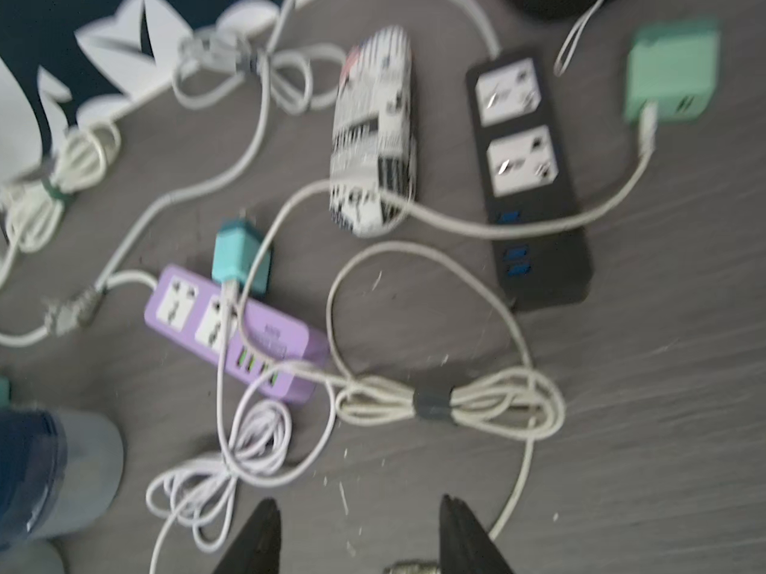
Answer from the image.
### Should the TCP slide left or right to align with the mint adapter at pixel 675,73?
right

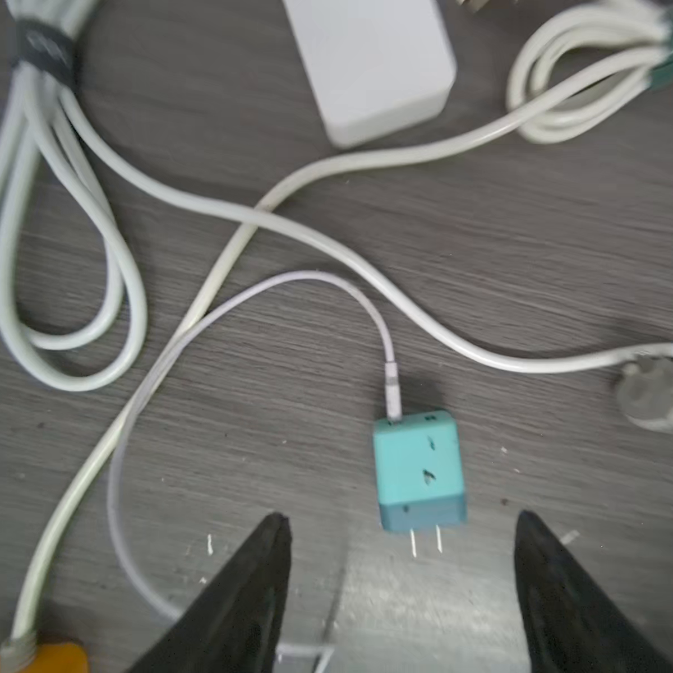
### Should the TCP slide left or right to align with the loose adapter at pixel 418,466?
right

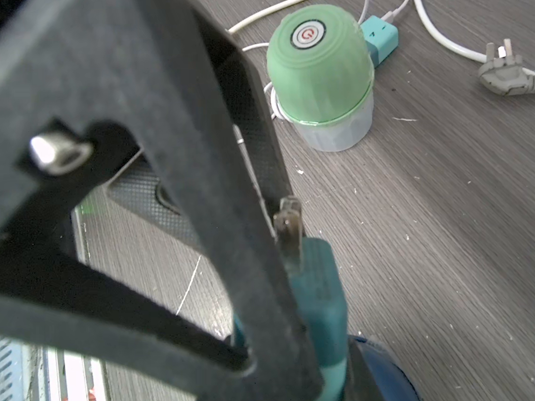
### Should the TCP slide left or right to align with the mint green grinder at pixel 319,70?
right

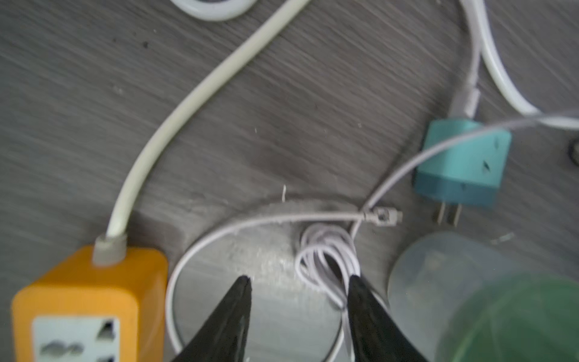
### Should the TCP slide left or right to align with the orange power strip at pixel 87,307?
left

